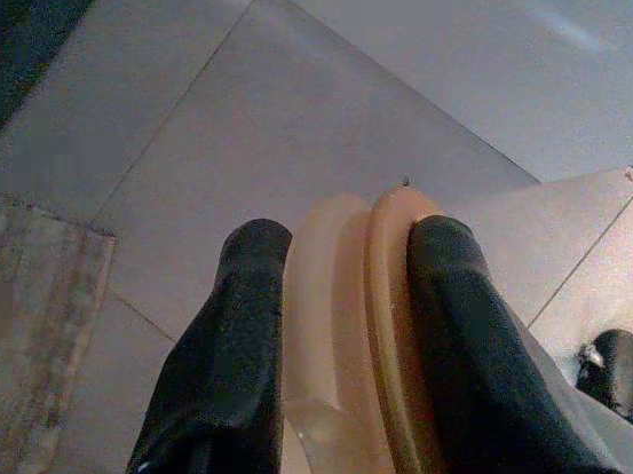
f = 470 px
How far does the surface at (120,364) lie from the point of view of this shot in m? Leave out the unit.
0.647
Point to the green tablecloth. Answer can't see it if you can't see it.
can't see it
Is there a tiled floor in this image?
Yes
